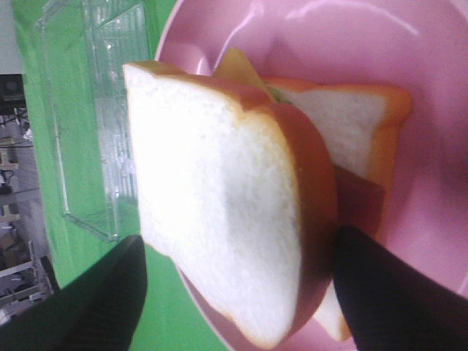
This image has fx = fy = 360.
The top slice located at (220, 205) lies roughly 1 in from the fingertips.
